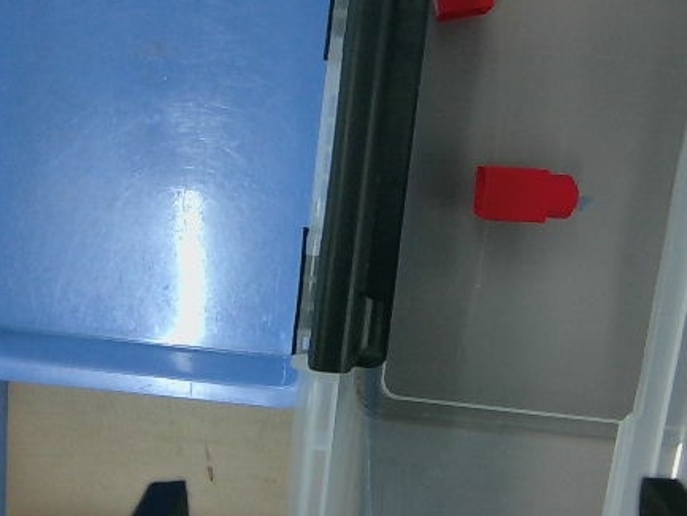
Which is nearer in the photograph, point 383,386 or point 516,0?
point 516,0

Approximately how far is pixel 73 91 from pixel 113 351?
16.4 cm

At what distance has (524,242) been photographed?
0.461 metres

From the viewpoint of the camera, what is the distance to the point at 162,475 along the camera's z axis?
0.492m

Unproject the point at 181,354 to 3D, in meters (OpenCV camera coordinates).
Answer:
(-0.103, 0.061, 0.475)

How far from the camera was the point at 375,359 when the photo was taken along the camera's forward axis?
306 mm

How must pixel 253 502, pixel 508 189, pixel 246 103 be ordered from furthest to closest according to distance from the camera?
pixel 253 502
pixel 246 103
pixel 508 189

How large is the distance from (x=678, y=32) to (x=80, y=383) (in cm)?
42.6

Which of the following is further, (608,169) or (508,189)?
(608,169)

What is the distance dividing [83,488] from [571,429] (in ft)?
1.056

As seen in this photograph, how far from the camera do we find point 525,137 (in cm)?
45.0

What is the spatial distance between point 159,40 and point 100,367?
0.204 metres

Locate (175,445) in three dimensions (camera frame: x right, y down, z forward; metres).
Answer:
(-0.109, 0.121, 0.488)

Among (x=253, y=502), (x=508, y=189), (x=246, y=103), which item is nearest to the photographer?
(x=508, y=189)

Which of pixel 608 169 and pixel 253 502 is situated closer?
pixel 608 169

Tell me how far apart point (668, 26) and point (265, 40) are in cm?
24.7

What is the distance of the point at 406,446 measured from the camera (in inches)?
19.12

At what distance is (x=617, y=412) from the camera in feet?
1.573

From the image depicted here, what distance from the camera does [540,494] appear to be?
1.609 ft

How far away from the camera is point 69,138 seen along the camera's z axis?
0.457 metres

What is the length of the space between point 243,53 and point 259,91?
0.98 inches

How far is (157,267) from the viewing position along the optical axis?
1.539 feet

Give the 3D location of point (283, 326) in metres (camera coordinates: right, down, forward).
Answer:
(-0.039, 0.044, 0.475)
